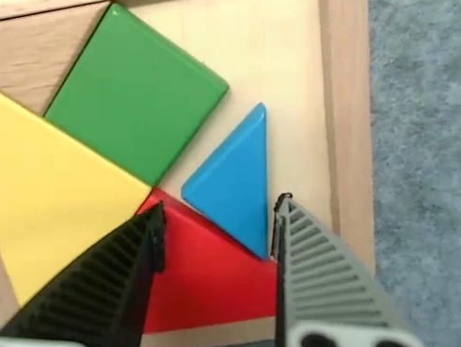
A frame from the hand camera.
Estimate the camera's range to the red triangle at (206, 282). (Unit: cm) Estimated at 13.1 centimetres.
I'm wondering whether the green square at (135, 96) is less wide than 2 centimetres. nope
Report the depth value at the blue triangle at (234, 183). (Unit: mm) Somewhere near 115 millimetres.
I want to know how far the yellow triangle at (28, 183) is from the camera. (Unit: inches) 4.7 inches or so.
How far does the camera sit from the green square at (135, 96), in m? It's roughly 0.110 metres from the lens.
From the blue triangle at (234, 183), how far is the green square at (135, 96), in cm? Estimated: 3.5 centimetres.
